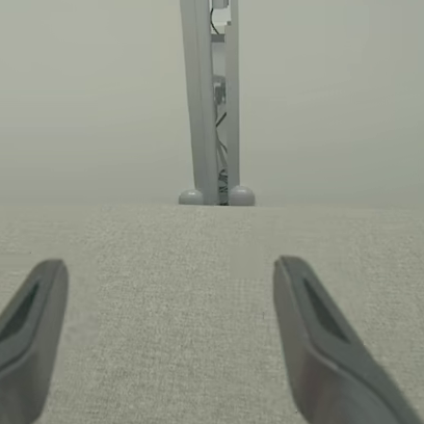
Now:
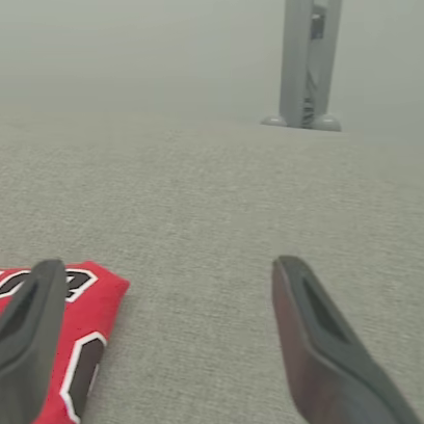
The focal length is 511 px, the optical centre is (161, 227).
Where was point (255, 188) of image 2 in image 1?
[147, 271]
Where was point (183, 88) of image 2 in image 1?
[101, 169]
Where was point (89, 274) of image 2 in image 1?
out of view
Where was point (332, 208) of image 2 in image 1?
[218, 285]
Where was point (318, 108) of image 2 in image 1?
[231, 179]
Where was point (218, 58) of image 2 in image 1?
[132, 139]
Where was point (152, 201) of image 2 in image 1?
hidden
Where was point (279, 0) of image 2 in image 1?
[181, 83]
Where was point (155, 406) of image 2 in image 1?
out of view
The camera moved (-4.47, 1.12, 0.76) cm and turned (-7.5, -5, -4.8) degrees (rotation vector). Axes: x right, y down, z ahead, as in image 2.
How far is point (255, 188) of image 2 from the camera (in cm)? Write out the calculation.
Match in image 1: (147, 271)
Lens distortion: small
With the camera's turn undone = (147, 271) rotated by (7.5, 5, 4.8) degrees = (191, 205)
Parallax in x = 191 − 255 = -64 px
Pixels from centre = 191 − 161 = 30 px
Depth = (focal length × move right − pixels from centre × move ahead) / parallax = (511 × (-4.47) − 30 × 0.76) / (-64) = (-2284.17 − 22.8) / (-64) = -2306.97 / (-64) = 36.0 cm
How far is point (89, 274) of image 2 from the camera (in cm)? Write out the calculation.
Match in image 1: out of view, so can't triangulate
Estimated depth ≈ 25.9 cm
